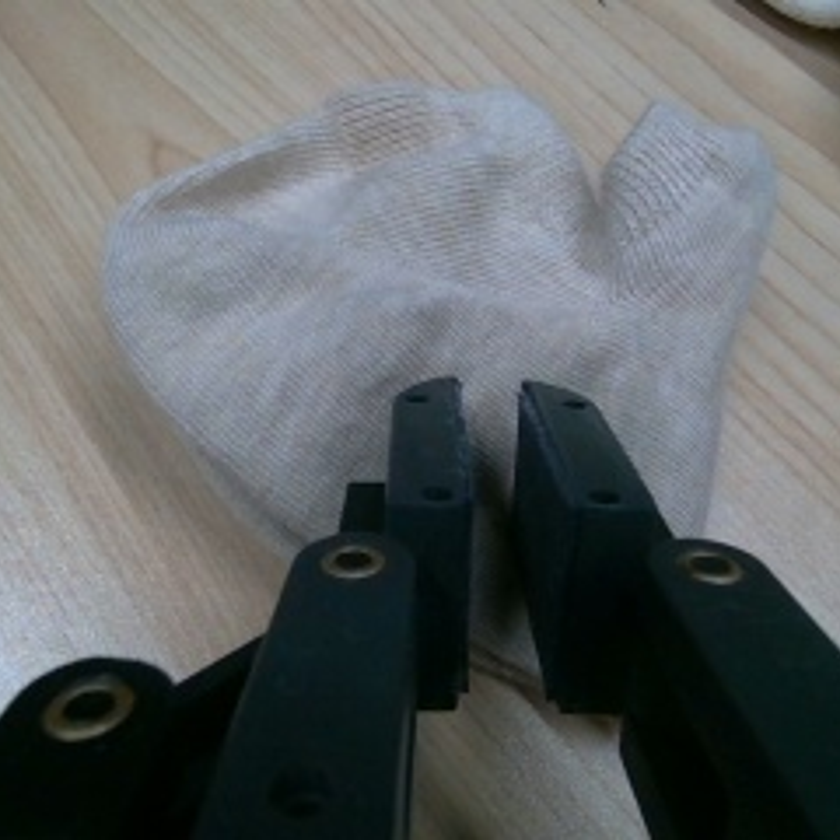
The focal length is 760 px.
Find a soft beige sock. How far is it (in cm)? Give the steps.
Position in the image: (386, 253)
Edge pixels: (108, 278), (716, 412)
Span in pixels = sqrt((716 - 108)**2 + (412 - 278)**2) = 623 px
True span ~ 9.2 cm
Depth = focal length * true span / span in pixels = 760 * 9.2 / 623 = 11.2 cm
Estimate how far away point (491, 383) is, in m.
0.106
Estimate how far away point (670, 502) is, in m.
0.097
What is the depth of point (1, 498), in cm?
10.8
